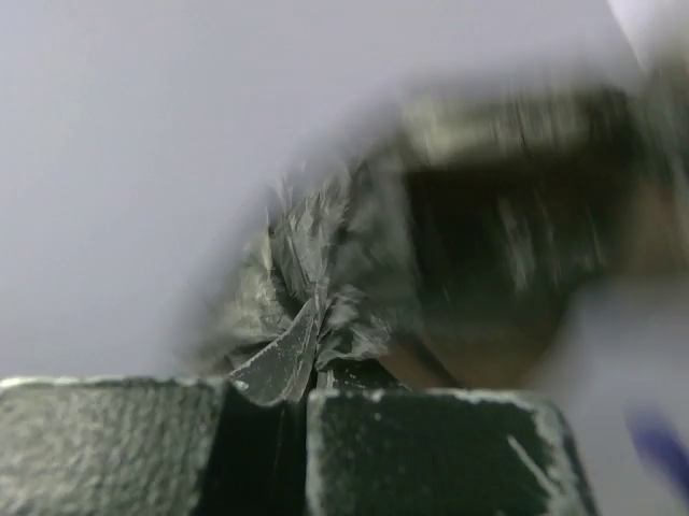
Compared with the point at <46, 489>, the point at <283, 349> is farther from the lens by 6.8 cm.
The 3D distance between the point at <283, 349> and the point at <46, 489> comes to 6.9 cm.
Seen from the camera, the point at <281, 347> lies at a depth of 10.0 cm.
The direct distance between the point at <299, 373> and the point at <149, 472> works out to 5.5 cm.
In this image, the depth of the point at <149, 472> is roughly 3.0 cm.
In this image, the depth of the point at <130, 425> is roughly 3.2 cm.
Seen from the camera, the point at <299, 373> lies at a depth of 8.4 cm.
